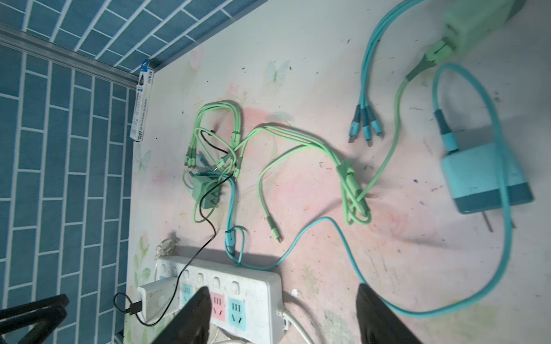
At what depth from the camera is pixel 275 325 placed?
0.253 metres

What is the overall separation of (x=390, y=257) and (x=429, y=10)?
22.9 cm

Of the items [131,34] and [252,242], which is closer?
[252,242]

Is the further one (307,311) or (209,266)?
(209,266)

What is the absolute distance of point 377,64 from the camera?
22.4 cm

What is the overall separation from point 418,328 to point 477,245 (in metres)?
0.089

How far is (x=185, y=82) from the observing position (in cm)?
46.6

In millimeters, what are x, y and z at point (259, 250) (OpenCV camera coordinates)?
(-23, 110, 305)

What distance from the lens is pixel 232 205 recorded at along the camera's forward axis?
33.2cm

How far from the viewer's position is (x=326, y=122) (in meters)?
0.255

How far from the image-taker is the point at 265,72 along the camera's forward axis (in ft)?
1.058

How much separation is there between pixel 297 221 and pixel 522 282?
201mm

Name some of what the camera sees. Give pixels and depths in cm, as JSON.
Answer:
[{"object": "small box", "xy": [142, 104], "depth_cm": 56.7}]

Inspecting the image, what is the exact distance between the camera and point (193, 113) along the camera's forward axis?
0.438m

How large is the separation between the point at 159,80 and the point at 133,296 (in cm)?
54.8

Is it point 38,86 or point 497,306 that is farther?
point 38,86

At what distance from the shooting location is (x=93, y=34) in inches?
19.22

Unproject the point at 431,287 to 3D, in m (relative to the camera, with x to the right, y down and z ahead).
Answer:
(0.143, 0.099, 0.181)
